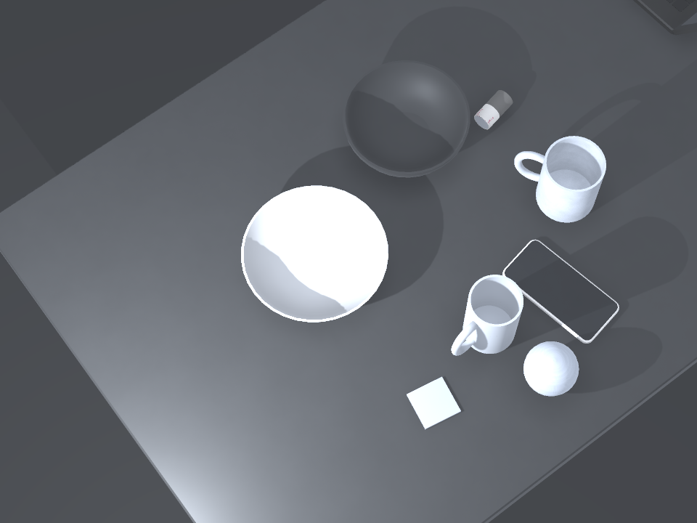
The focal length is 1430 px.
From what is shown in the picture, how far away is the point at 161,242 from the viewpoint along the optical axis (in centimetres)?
184.7

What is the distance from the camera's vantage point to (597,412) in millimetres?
1755

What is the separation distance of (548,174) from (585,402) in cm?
28.5

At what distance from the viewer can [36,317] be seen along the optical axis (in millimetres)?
2623

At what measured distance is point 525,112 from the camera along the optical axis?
1.909m

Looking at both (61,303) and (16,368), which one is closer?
(61,303)

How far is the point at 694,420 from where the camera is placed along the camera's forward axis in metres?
2.534

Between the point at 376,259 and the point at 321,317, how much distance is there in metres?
0.103

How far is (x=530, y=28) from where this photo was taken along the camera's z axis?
1.957 m

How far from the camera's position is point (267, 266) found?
181.6 cm

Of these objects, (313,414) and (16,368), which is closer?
(313,414)

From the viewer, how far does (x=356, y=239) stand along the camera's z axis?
182.7 centimetres

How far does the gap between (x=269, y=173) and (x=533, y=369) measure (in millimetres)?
439

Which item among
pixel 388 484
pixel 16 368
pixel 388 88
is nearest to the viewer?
pixel 388 484

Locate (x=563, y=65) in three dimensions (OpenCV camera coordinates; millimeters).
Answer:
(291, -264, 1935)

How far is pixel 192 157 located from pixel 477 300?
16.78 inches

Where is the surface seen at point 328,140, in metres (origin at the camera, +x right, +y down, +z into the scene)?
(-0.026, -0.160, 1.898)
